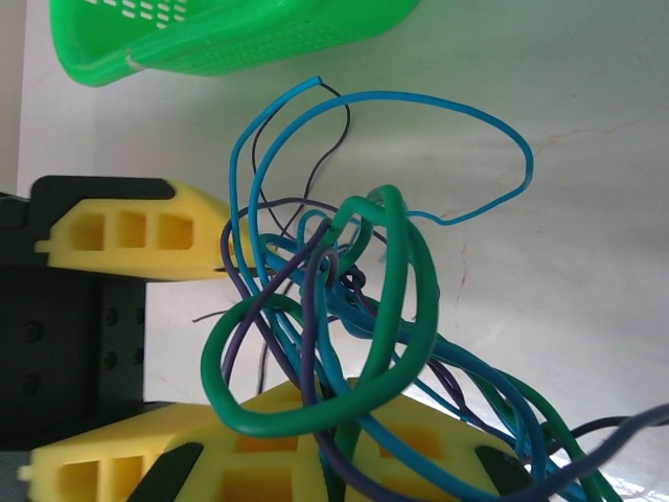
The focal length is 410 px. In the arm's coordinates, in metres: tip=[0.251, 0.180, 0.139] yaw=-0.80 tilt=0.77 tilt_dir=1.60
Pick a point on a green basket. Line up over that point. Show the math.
Green basket: at (106, 39)
Where the gripper would land: (491, 327)
Error right in the picture ≈ -0.232 m
Error up in the picture ≈ 0.181 m
Picture right, in the arm's axes = (cos(yaw), sin(yaw)) = (cos(-0.80), sin(-0.80)) = (0.697, -0.717)
Picture up, in the arm's axes = (-sin(yaw), cos(yaw)) = (0.717, 0.697)
Move = error right × picture right + error up × picture up = -0.232 × (0.697, -0.717) + 0.181 × (0.717, 0.697) = (-0.032, 0.293) m
Target = tip + move = (0.251, 0.180) + (-0.032, 0.293) = (0.219, 0.473) m
Distance to move = √((-0.032)² + 0.293²) = 0.295 m
Already lined up (within 0.02 m)? 0.295 ≥ 0.02, so no
